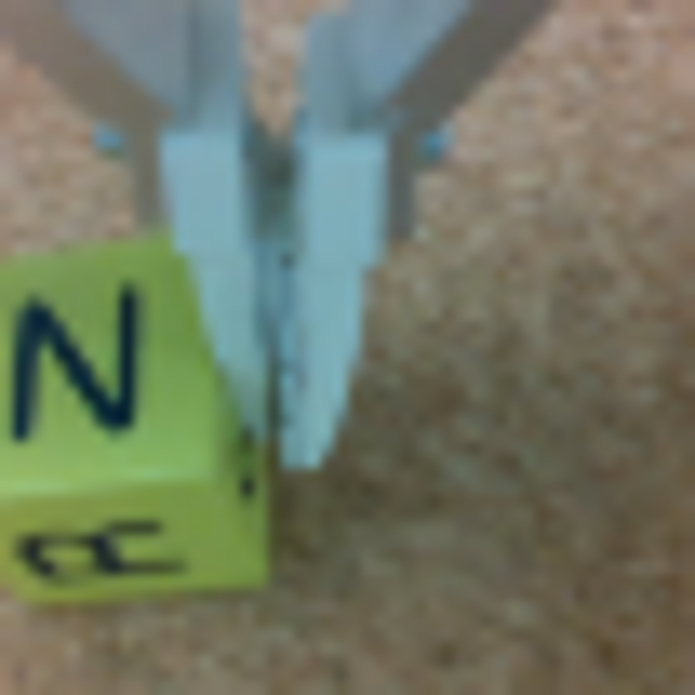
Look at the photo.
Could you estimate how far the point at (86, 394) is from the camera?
~243 mm.
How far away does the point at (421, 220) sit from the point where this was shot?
~209 mm.
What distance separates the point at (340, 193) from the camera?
~204 mm.
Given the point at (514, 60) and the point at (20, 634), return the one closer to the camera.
The point at (20, 634).
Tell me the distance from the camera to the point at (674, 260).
~199 mm.
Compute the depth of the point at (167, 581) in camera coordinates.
~176 mm.
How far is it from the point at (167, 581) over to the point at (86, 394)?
~74 mm.
